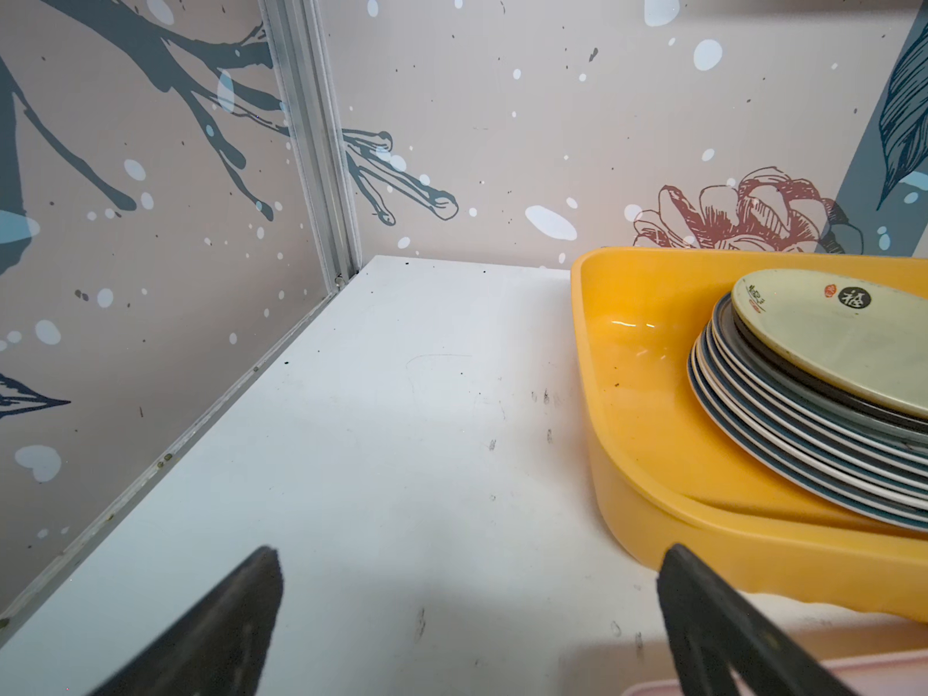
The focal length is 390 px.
**Compute the distance along the gripper's forward axis from the finger tips to the cream plate at (878, 344).**
154 mm

**Work out how far left or right the cream plate at (878, 344) is from the claw.**
right by 260 mm

